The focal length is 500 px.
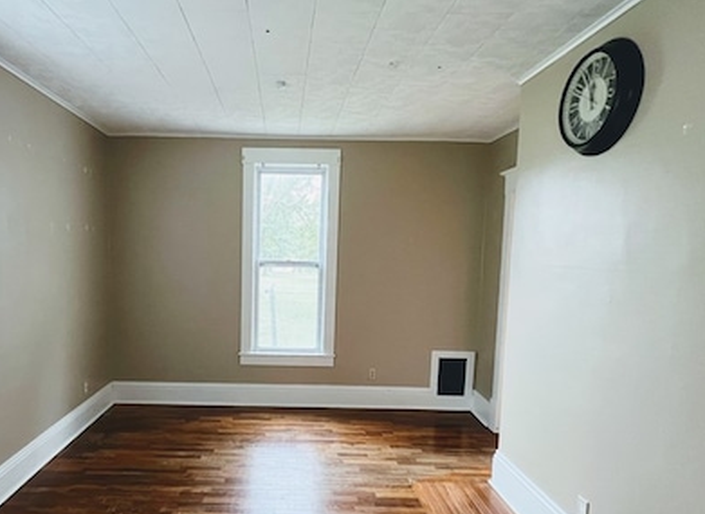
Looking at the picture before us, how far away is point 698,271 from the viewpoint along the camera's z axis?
1915mm

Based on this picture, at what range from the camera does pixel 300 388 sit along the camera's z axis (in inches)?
190

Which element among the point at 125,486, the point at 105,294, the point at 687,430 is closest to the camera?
the point at 687,430

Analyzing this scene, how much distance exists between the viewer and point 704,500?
70.8 inches

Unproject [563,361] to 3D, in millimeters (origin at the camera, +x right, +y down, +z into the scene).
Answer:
(1040, 546, 2692)

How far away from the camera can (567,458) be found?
8.49 ft

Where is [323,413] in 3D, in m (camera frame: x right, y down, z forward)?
(-0.29, 1.50, 4.65)

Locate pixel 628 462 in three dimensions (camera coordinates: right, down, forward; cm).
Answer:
(110, 85, 217)

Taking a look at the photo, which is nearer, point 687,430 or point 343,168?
point 687,430

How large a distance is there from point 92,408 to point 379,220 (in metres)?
3.14

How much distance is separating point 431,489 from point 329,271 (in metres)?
2.23

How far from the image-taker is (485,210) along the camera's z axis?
198 inches

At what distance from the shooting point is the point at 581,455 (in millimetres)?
2477

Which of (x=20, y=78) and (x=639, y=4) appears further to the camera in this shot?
(x=20, y=78)

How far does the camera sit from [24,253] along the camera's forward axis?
2963 millimetres

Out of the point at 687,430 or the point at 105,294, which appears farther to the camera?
the point at 105,294

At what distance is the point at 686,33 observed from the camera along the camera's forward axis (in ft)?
6.78

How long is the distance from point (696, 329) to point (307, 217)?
11.4 feet

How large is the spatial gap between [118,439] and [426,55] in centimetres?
346

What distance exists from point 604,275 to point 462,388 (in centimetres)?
290

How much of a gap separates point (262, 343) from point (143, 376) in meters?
1.22

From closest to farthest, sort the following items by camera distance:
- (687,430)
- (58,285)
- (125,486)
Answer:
(687,430)
(125,486)
(58,285)

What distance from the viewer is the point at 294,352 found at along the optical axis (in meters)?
4.86
